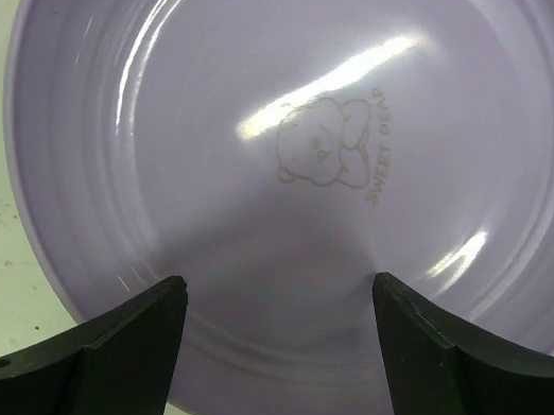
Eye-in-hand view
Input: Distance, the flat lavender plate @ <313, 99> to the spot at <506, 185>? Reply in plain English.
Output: The distance separating the flat lavender plate @ <313, 99> and the spot at <506, 185> is roughly 3.0 inches.
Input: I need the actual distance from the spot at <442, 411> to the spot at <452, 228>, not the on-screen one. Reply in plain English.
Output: From the spot at <442, 411> to the spot at <452, 228> it is 3.5 inches.
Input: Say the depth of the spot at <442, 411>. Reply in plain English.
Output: In this image, the depth of the spot at <442, 411> is roughly 3.1 inches.
